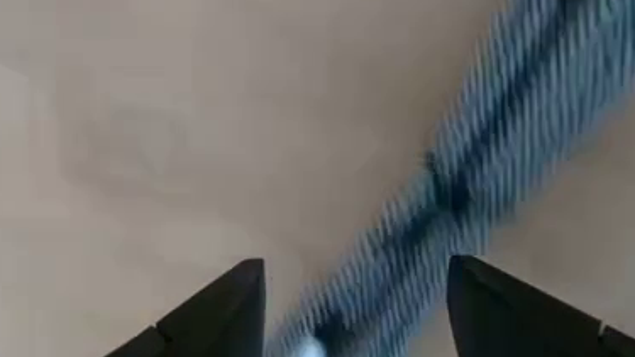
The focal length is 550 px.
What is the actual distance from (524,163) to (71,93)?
114 mm

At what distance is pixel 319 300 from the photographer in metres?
0.136

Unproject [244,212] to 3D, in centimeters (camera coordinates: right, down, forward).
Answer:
(-1.9, 0.9, 14.0)

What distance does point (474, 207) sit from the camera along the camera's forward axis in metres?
0.115

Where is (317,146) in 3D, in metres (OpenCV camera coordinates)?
(0.000, -0.008, 0.129)

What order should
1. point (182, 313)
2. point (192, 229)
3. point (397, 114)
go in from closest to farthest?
point (182, 313) → point (397, 114) → point (192, 229)

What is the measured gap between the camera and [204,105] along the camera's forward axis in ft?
0.441

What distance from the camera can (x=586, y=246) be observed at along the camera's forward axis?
0.391 feet

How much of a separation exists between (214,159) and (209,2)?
3.8cm

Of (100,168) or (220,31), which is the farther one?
(100,168)

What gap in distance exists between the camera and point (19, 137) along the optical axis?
15.2cm

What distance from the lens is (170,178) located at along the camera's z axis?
5.62 inches

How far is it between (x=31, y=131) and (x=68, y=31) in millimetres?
32

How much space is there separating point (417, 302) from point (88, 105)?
0.321ft

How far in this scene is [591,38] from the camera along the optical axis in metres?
0.098

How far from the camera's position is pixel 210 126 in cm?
13.5

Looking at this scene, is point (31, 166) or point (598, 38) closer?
point (598, 38)
